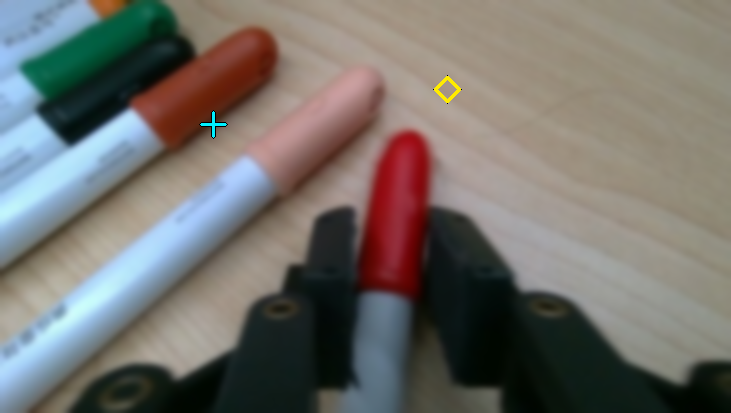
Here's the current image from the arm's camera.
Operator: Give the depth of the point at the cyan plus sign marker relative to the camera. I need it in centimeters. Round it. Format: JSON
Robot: {"value_cm": 13}
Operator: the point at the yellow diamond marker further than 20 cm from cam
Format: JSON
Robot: {"value": false}
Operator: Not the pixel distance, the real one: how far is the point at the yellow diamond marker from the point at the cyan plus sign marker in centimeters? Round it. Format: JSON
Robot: {"value_cm": 8}
